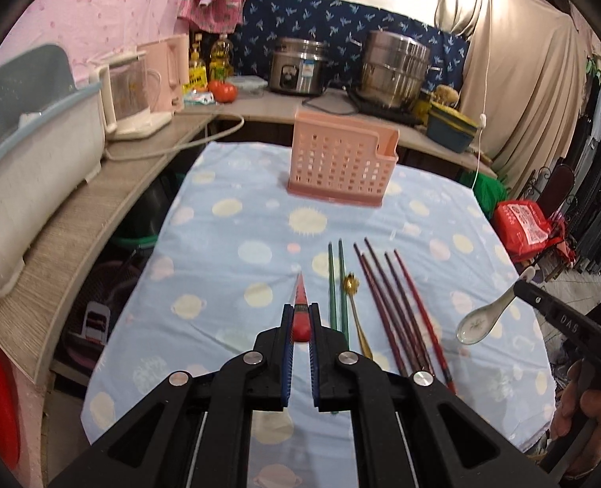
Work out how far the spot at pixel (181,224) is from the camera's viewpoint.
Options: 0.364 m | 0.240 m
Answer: 0.364 m
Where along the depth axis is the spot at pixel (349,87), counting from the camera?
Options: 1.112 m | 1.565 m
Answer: 1.112 m
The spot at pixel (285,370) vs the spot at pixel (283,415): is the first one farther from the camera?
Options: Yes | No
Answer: No
